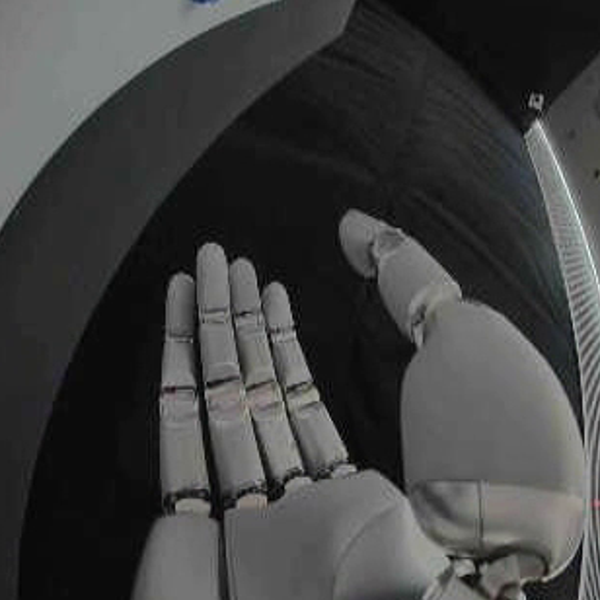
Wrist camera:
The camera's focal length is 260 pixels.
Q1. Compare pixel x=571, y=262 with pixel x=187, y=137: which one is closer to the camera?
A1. Pixel x=187, y=137.

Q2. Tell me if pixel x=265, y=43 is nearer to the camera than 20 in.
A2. Yes.

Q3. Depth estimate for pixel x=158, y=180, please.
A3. 10.0 in.

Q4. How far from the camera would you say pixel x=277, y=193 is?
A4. 29.2 in.

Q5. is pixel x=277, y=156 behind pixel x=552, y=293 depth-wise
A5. No.

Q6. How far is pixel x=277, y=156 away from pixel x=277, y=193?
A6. 5.0 in.

